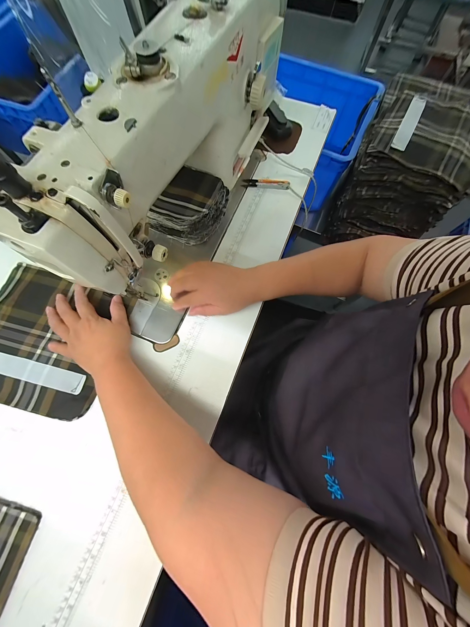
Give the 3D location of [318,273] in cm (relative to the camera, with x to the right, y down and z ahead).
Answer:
(14.3, -6.8, 36.9)

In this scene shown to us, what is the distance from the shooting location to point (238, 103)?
359mm

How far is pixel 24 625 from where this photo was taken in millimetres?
262

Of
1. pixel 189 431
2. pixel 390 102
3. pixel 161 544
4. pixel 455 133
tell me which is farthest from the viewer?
pixel 390 102

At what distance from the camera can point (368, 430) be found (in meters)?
0.17

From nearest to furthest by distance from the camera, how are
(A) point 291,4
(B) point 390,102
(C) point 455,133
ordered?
1. (C) point 455,133
2. (B) point 390,102
3. (A) point 291,4

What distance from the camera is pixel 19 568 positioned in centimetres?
27.6

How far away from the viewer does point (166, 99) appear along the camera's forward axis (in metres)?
0.23

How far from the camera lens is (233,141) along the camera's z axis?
1.326ft

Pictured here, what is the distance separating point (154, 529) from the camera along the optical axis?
7.47 inches

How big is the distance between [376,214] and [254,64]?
0.42 m

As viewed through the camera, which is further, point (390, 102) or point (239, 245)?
point (390, 102)

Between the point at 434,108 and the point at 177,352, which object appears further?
the point at 434,108

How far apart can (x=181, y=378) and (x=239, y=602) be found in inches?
9.43

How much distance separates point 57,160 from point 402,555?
1.300 ft

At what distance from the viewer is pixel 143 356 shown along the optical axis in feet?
1.19

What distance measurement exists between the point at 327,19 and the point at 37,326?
98.05 inches

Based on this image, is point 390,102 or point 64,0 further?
point 390,102

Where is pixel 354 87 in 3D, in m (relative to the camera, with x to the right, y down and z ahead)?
(0.359, -0.675, 0.649)

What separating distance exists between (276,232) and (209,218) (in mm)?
140

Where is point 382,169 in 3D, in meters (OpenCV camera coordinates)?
(0.327, -0.320, 0.481)

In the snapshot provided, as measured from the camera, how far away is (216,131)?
34.2 centimetres

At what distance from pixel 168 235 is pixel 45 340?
28.0 cm
